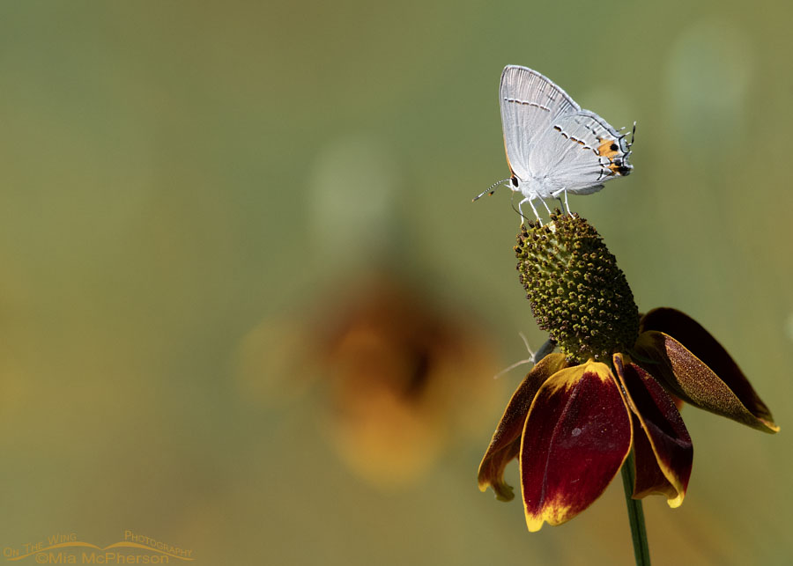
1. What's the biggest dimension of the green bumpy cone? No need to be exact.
2 centimeters
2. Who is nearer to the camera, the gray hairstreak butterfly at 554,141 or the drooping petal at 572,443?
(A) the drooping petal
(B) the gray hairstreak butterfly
A
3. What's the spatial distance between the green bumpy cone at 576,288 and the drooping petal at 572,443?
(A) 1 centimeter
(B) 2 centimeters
B
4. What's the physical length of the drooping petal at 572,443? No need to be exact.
2 centimeters
